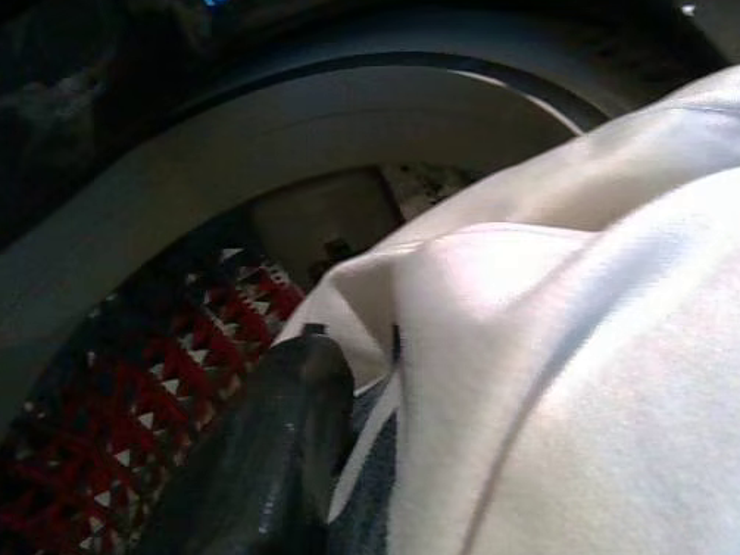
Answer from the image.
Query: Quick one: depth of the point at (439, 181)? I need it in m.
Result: In this image, the depth of the point at (439, 181) is roughly 0.450 meters.
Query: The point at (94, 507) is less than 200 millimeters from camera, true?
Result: No.
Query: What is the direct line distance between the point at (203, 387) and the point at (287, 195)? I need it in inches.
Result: A straight line from the point at (203, 387) to the point at (287, 195) would be 8.6 inches long.
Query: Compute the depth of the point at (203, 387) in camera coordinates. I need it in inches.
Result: Measured from the camera, the point at (203, 387) is 23.0 inches away.
